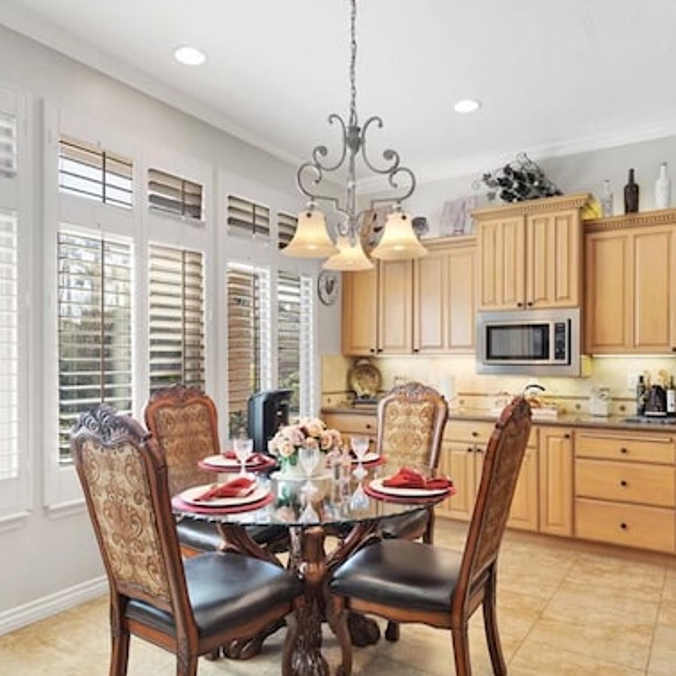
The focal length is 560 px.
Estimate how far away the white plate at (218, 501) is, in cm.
207.9
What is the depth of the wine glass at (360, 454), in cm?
259.8
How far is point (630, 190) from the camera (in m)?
3.869
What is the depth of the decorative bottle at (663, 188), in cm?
382.0
